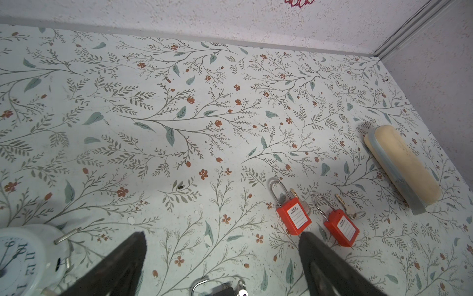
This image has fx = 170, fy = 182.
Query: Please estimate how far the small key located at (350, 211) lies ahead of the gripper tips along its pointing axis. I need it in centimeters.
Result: 17.5 centimeters
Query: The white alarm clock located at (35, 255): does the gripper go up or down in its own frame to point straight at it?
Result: Down
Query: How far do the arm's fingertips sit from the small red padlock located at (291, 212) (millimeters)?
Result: 229 millimeters
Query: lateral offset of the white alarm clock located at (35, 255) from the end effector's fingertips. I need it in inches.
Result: 7.8 inches to the left
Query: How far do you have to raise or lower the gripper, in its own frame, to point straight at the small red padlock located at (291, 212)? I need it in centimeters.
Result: 13.3 centimeters down
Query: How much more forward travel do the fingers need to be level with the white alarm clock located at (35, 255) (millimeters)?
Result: 49 millimeters
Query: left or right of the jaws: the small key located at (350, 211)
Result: Right
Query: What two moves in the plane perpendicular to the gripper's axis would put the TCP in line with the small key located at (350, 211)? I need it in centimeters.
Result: 25.9 centimeters to the right, 16.8 centimeters down
